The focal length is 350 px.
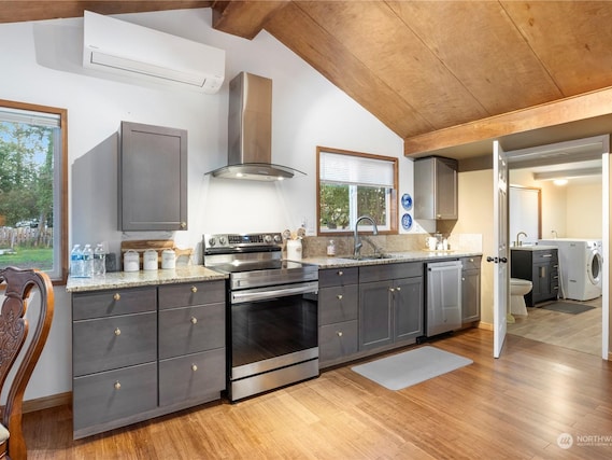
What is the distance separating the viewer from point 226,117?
10.3 ft

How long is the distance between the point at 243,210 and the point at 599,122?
3.11 meters

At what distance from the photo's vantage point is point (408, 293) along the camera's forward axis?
3.61 meters

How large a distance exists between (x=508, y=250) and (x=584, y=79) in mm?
2069

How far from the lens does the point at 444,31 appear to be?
9.27 feet

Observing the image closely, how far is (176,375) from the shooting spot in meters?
2.29

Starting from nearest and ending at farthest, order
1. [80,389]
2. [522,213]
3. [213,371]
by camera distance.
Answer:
1. [80,389]
2. [213,371]
3. [522,213]

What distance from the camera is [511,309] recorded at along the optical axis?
5035 millimetres

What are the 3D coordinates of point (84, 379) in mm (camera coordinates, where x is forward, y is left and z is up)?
(1994, 1290, -870)

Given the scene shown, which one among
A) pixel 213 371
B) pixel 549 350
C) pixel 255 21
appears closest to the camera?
pixel 213 371

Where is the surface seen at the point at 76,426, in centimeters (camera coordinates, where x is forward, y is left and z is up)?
(199, 133, -114)

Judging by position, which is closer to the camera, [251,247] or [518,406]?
[518,406]

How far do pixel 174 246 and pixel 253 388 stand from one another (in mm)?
1275

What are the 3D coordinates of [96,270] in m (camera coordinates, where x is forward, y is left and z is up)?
(2.44, 1.50, -0.29)

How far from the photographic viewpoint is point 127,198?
243 cm

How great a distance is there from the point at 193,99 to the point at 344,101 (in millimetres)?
1736

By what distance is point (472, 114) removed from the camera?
364cm

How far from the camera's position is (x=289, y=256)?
3.43 metres

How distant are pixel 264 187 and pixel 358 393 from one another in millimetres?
1961

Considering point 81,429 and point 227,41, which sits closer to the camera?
point 81,429

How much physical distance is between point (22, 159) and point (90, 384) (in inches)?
63.9

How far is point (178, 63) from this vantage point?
2.66 metres

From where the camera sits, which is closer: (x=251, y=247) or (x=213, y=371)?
(x=213, y=371)
